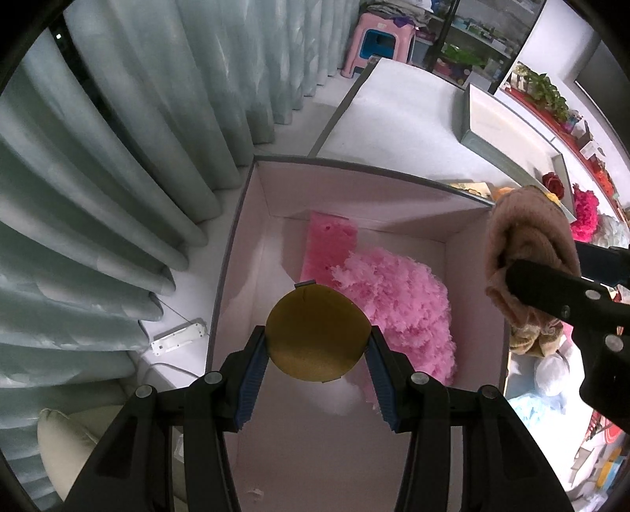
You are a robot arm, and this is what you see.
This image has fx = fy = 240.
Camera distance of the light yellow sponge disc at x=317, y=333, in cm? 11 cm
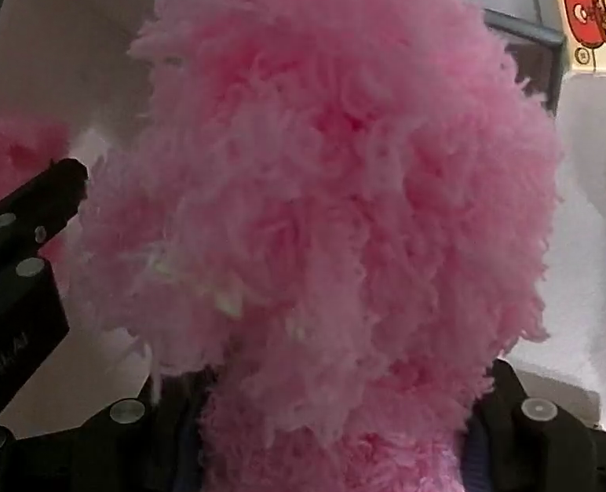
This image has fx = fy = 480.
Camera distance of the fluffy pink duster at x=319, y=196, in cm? 7 cm
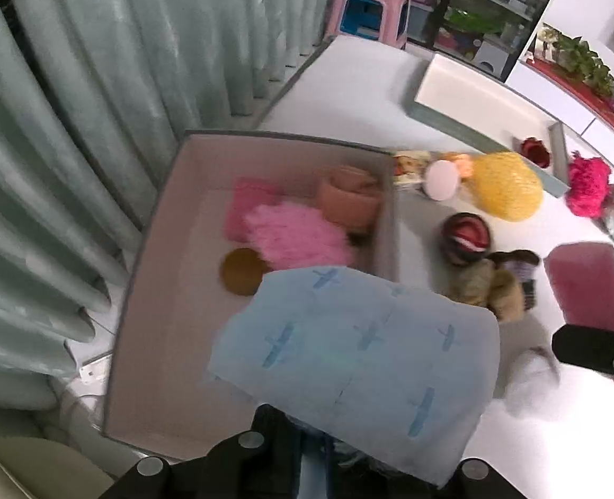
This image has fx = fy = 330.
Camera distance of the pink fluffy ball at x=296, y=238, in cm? 28 cm
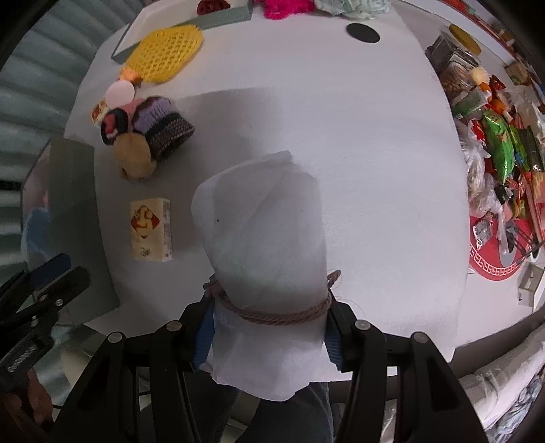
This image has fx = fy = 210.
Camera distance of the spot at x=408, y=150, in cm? 19 cm
